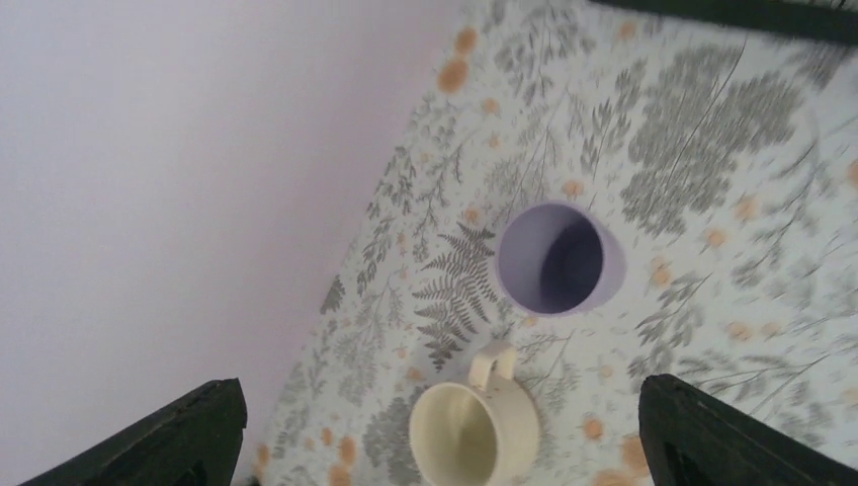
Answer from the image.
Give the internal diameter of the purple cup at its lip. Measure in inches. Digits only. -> 2.8
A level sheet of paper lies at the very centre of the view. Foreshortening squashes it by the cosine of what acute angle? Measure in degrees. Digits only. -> 38
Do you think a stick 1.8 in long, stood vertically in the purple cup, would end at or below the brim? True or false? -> true
